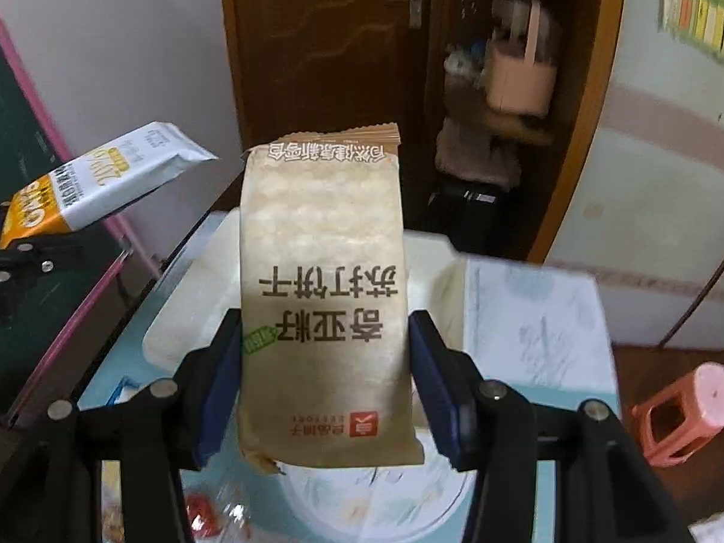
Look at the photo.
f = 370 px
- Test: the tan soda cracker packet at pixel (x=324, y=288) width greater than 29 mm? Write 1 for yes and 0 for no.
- 1
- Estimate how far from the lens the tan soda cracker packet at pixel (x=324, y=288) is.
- I'd say 11.4 cm.
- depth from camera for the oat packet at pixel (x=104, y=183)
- It's roughly 14.6 cm from the lens.
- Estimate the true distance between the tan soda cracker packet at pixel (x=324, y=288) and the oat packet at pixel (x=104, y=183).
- Straight line: 11.3 cm.
